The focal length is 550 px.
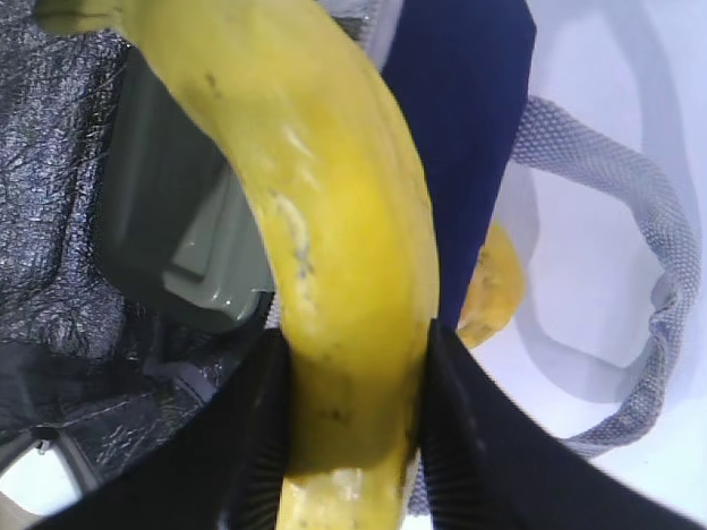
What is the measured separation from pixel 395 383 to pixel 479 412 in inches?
0.87

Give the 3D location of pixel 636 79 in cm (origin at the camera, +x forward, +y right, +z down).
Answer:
(22.9, 11.7, -7.7)

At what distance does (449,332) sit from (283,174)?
0.153 ft

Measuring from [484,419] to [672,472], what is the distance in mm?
206

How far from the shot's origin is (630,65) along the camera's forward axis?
22.9 centimetres

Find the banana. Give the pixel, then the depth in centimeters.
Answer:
(333, 220), 9.3 centimeters

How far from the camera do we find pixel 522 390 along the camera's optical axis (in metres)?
0.26

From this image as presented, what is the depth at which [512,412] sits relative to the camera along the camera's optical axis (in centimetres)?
8.4

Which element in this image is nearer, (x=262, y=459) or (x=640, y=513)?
(x=640, y=513)

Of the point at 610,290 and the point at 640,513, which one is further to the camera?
the point at 610,290

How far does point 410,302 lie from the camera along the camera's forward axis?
0.10 meters

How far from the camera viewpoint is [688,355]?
232 mm

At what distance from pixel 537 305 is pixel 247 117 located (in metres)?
0.20

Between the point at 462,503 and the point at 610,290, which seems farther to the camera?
the point at 610,290

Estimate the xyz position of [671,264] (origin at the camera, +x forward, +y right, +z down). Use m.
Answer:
(0.231, 0.131, 0.000)

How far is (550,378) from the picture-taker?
0.26 metres

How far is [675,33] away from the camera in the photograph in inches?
8.67

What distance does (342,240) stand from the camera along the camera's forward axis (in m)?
0.09
